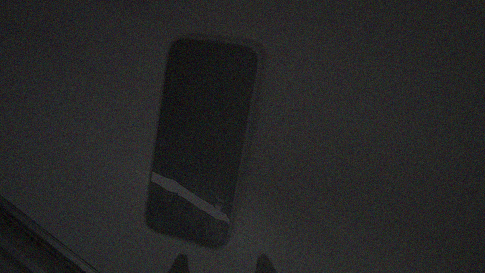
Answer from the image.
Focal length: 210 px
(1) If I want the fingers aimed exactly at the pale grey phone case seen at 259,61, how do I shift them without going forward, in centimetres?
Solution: right by 2.9, up by 7.2
